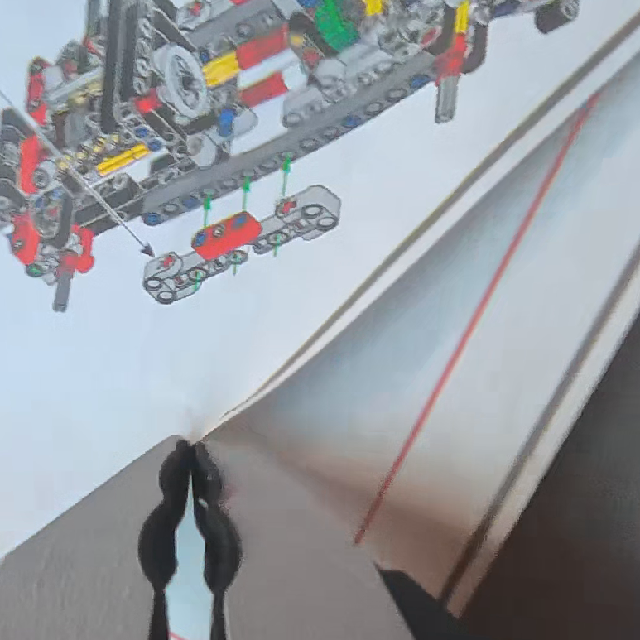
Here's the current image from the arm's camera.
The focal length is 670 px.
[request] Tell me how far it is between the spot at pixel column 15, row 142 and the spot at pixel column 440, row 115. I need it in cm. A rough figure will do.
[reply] 10 centimeters or so.
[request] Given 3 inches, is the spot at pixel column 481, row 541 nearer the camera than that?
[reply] No
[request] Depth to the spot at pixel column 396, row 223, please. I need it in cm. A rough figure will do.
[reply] Somewhere near 16 centimeters.
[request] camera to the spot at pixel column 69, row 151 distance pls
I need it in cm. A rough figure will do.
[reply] Around 17 centimeters.
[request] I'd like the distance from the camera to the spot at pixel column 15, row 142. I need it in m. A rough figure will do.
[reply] Estimated at 0.17 meters.
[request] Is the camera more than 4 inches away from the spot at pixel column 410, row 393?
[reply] Yes
